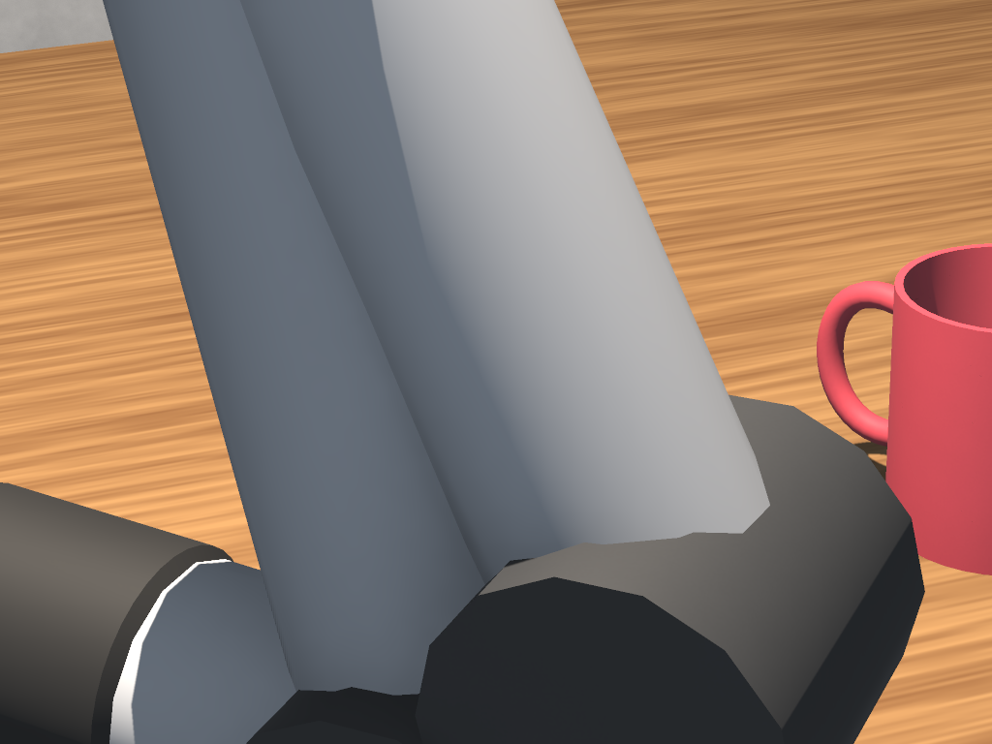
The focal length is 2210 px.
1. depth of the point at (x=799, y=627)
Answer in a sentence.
The camera is 40.5 centimeters from the point at (x=799, y=627).
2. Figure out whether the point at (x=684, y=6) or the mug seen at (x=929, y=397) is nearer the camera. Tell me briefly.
Closer: the mug seen at (x=929, y=397)
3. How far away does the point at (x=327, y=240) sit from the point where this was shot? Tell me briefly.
Around 40.6 centimeters.
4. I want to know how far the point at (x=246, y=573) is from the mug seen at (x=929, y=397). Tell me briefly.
Around 33.5 centimeters, point to point.
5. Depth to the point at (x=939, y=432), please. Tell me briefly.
Estimated at 75.9 centimeters.
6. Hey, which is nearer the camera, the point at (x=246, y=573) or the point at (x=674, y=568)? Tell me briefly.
The point at (x=674, y=568), I think.
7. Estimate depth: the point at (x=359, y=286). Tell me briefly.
40.6 centimeters from the camera.
